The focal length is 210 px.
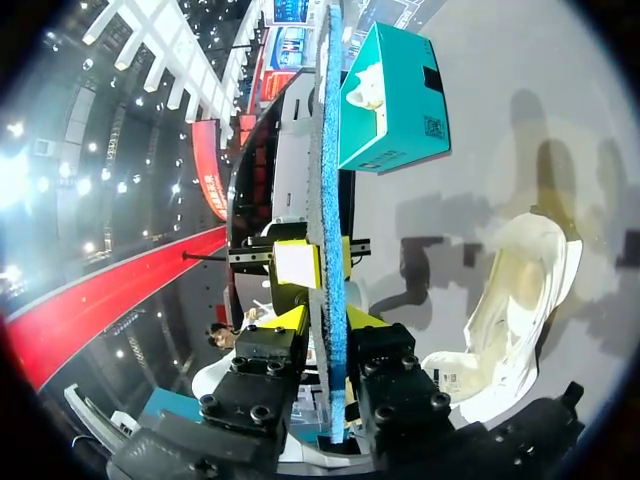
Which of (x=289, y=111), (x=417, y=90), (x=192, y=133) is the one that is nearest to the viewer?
(x=417, y=90)

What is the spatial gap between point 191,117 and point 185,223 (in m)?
3.138

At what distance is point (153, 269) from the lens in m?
4.082

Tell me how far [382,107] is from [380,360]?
630 millimetres

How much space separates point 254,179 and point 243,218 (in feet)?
1.652

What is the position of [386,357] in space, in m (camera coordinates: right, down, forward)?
(0.024, 0.049, 0.069)

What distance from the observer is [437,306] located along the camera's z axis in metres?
0.361

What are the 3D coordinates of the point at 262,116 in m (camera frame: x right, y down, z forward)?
(-0.788, -1.448, 2.341)

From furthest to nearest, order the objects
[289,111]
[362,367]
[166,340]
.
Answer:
[166,340] > [289,111] > [362,367]

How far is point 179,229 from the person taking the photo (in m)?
4.958

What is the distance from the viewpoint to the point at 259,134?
237.0 cm

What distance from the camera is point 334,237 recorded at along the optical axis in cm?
8.2

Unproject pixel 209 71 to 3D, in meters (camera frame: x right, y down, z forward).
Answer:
(-3.625, -5.012, 4.533)

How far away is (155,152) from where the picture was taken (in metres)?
3.839

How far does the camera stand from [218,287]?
566.2 cm

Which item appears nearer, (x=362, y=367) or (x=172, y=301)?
(x=362, y=367)

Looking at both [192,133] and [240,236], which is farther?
[192,133]

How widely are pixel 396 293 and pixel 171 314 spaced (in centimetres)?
631.3

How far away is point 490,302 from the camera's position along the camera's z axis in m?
0.165

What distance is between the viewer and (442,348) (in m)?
0.320

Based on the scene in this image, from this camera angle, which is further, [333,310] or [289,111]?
[289,111]

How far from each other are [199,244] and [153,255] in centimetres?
160.7

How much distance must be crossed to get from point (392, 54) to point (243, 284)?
9.157ft
